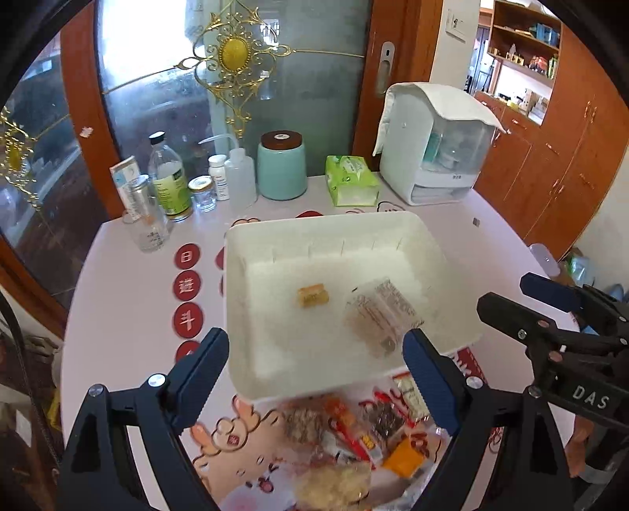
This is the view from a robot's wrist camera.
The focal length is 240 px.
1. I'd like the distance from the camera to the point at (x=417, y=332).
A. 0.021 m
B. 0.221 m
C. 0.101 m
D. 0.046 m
C. 0.101 m
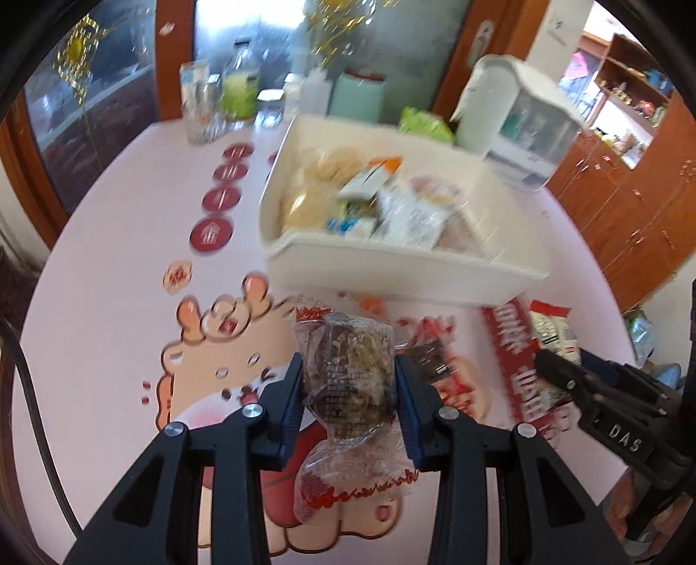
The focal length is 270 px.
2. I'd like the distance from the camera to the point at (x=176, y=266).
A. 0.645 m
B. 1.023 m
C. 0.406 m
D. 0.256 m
D. 0.256 m
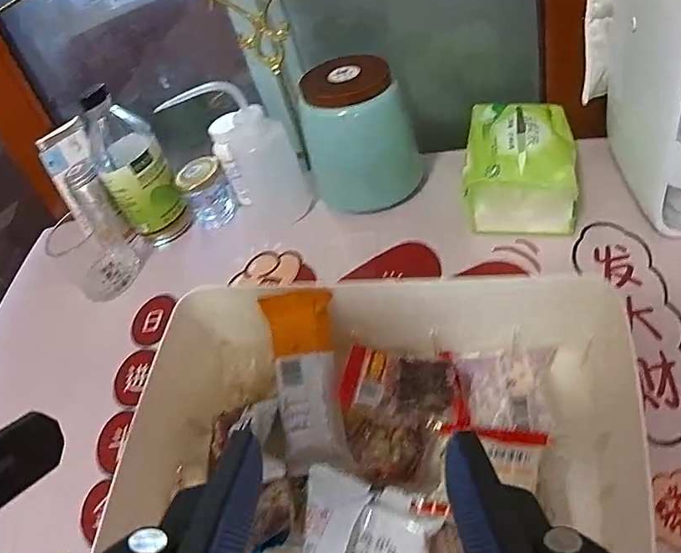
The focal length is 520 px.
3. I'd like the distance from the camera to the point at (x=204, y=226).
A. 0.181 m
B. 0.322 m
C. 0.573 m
C. 0.573 m
